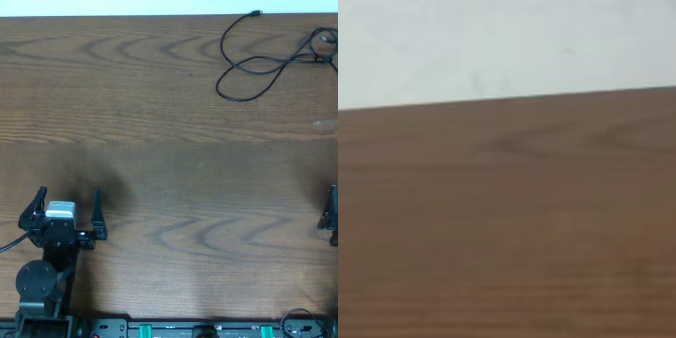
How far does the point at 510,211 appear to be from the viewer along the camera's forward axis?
442 mm

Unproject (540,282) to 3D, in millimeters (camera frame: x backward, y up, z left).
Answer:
(-370, -68, -20)

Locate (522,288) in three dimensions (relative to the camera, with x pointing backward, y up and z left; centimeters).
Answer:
(-36.8, -7.1, -1.0)

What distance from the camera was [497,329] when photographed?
34.0cm

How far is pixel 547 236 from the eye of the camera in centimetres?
41.1

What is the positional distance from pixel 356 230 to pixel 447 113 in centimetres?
19.3

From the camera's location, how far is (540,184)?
47.0 centimetres

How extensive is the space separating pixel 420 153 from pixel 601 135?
153 millimetres

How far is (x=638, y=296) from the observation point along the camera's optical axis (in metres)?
0.35

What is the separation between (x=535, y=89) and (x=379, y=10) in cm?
16.0

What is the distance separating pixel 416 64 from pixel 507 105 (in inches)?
3.67

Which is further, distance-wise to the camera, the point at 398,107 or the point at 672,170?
the point at 398,107

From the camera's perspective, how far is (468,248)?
41.0cm

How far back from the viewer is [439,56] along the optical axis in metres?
0.60

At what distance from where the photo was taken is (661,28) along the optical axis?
58.0 centimetres

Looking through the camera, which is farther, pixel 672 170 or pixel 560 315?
pixel 672 170

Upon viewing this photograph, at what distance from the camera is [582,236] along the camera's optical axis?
40.7 centimetres

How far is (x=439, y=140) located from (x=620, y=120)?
0.522 feet

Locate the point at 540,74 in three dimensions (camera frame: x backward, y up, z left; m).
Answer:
(-0.605, 0.090, -0.032)

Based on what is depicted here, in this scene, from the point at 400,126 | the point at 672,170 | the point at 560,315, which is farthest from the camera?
the point at 400,126

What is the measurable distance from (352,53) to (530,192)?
0.803ft

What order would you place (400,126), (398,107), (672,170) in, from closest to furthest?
(672,170) < (400,126) < (398,107)
